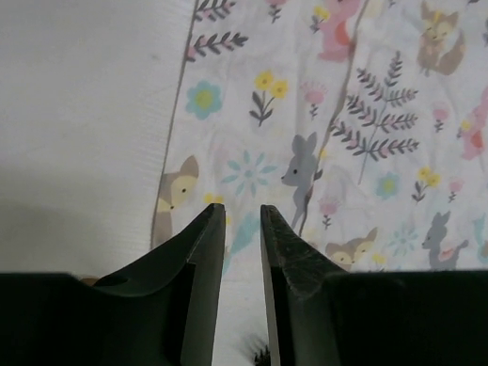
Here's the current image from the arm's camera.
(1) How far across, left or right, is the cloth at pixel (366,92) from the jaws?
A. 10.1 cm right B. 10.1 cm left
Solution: A
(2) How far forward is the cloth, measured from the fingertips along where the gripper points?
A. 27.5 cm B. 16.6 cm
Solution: B
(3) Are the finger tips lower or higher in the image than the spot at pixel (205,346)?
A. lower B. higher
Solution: B
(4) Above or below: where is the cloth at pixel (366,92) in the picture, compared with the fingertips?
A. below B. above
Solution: B
